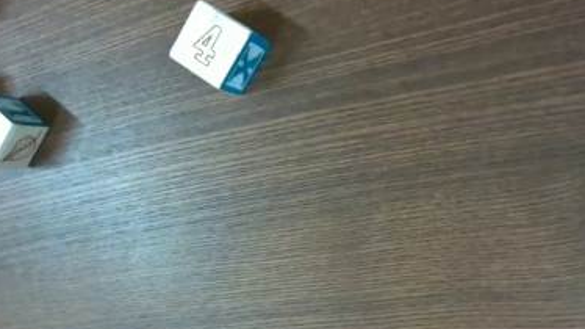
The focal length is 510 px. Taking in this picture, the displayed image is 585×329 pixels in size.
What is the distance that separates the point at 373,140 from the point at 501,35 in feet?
0.232

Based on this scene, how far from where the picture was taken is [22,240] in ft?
0.968

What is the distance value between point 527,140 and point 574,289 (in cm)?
6.8

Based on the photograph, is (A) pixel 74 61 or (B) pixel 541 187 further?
(A) pixel 74 61

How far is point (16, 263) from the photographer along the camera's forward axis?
0.296 metres

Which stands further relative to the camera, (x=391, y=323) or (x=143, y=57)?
(x=143, y=57)

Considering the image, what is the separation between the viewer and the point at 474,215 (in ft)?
0.771

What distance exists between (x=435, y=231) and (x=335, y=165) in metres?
0.056

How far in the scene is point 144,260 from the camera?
10.84 inches

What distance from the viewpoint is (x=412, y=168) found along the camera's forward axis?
0.241 metres

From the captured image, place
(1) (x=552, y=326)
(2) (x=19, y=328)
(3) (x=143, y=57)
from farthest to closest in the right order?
(2) (x=19, y=328) > (3) (x=143, y=57) > (1) (x=552, y=326)

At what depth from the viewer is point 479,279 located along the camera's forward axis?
23.4 cm

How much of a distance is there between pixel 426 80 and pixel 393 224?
6.8cm

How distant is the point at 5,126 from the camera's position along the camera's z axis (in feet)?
0.856

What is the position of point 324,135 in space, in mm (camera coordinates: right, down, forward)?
(15, -14, 251)

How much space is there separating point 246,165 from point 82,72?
0.110m

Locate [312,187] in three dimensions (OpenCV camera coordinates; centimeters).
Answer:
(0.9, 1.2, 25.3)

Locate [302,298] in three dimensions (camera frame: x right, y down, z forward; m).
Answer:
(0.005, 0.068, 0.254)

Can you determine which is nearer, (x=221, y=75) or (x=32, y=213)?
(x=221, y=75)

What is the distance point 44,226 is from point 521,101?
10.34 inches

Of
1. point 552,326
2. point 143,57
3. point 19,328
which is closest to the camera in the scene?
point 552,326

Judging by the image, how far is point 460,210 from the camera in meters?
0.236

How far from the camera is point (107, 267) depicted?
281 millimetres
